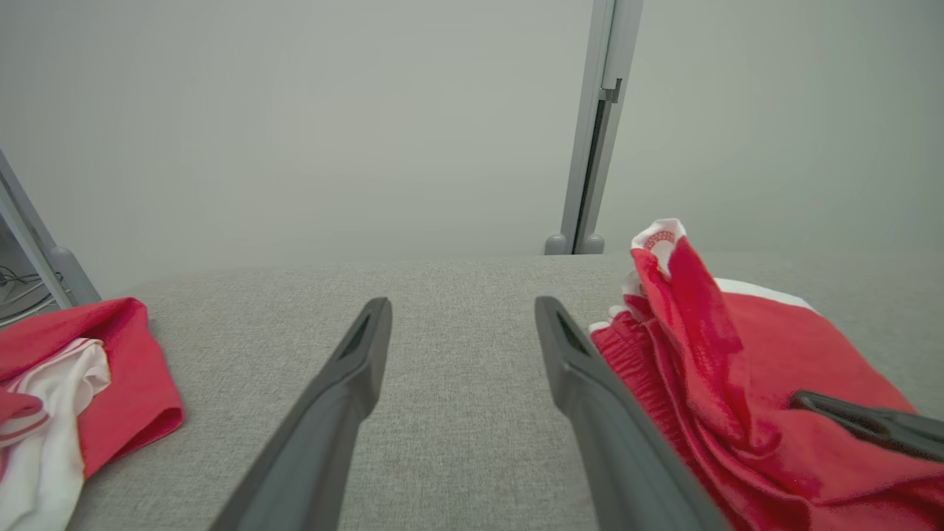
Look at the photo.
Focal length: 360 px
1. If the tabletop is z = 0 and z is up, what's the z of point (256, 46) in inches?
It's 8.3in up.
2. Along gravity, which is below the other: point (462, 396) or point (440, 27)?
It's point (462, 396).
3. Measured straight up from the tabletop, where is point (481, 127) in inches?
It's 3.4in up.
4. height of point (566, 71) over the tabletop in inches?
Its height is 6.4in.
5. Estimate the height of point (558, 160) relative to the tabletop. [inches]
Its height is 1.2in.
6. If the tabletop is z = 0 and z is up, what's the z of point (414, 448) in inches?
Its height is 0.0in.
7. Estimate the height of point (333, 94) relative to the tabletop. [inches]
It's 5.7in up.
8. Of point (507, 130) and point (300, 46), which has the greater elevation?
It's point (300, 46).
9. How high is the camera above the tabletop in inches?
The camera is at 6.2in.
